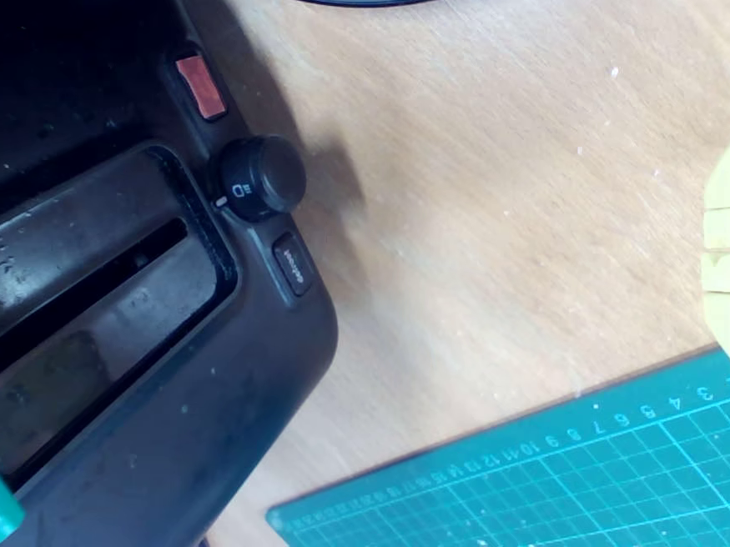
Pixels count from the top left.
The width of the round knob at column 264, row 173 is 3.7 cm.
